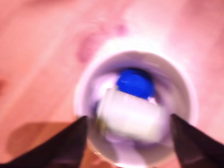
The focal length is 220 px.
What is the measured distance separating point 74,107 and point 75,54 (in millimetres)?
56

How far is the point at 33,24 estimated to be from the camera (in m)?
0.228

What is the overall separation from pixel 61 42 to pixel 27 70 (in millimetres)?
44

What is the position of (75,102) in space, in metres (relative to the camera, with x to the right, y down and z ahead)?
(-0.037, 0.019, 0.224)

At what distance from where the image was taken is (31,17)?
9.00 inches

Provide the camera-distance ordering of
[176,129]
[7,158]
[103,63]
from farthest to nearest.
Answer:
[7,158] → [103,63] → [176,129]

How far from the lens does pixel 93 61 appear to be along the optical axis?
0.745 feet

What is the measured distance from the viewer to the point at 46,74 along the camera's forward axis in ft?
0.740

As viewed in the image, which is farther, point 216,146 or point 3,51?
point 3,51

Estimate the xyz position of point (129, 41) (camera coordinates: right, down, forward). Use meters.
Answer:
(0.018, -0.046, 0.229)

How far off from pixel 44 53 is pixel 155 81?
118mm

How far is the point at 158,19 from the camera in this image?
9.12 inches

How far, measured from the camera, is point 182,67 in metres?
0.229

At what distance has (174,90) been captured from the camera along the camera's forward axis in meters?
0.181

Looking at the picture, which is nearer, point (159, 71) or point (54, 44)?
point (159, 71)

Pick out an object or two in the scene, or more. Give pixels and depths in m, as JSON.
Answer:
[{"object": "blue capsule", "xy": [135, 83], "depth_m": 0.207}, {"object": "table", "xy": [23, 30], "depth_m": 0.228}]

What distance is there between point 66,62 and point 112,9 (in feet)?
0.247

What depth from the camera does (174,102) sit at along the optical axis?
186 mm
